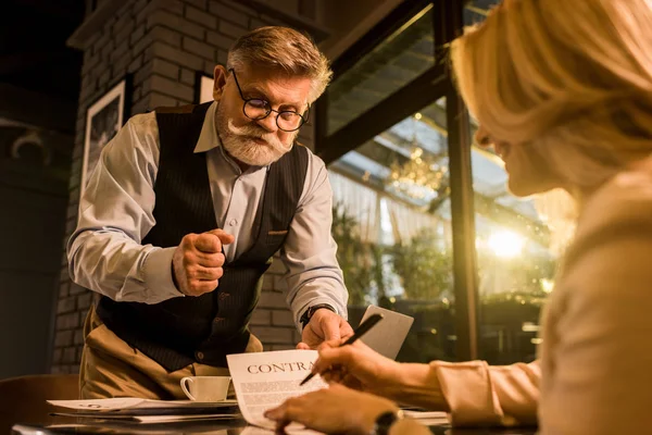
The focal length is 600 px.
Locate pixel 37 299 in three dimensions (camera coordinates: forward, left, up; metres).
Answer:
(6.02, 2.89, -0.82)

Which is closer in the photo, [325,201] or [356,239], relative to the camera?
[325,201]

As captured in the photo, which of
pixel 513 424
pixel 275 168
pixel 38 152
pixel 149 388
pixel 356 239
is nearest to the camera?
pixel 513 424

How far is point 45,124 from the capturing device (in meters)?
4.85

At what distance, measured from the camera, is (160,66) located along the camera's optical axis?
3025mm

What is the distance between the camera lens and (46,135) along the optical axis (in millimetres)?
5461

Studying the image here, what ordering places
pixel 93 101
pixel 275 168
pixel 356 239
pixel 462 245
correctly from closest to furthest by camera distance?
pixel 275 168
pixel 462 245
pixel 93 101
pixel 356 239

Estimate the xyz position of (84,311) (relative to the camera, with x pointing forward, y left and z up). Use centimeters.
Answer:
(313, 126, -49)

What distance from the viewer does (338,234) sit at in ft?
13.6

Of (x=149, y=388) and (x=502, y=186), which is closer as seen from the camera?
(x=149, y=388)

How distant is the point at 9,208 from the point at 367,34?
4.13m

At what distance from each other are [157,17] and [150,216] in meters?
2.04

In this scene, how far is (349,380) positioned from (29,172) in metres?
5.88

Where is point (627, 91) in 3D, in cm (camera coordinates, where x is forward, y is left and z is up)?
(56, -28, 12)

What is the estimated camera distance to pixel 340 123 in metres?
3.99

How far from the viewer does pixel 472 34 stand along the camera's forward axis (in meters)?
0.69

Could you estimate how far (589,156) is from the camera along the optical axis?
0.57 m

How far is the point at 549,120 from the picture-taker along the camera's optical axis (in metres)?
0.58

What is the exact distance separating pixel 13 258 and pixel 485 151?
15.8ft

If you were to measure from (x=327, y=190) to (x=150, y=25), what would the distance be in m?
1.92

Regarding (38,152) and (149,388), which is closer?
(149,388)

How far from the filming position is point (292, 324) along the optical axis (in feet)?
10.8

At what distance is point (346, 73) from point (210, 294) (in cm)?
282
